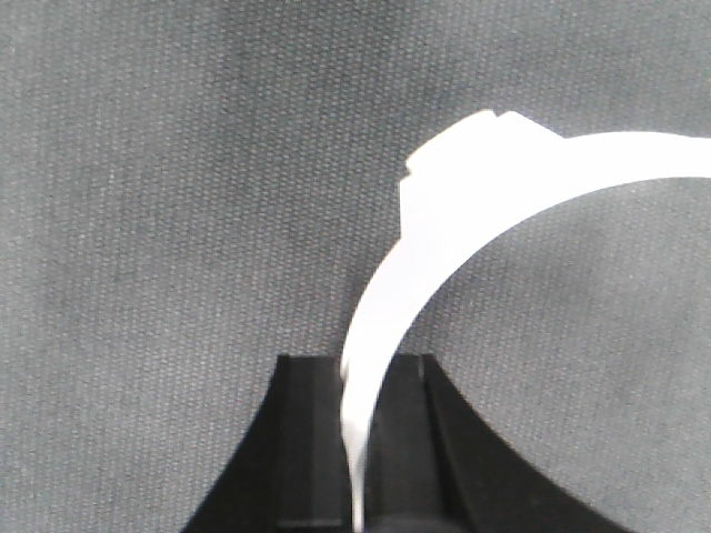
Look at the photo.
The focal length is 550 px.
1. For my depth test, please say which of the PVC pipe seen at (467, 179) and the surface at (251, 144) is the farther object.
the surface at (251, 144)
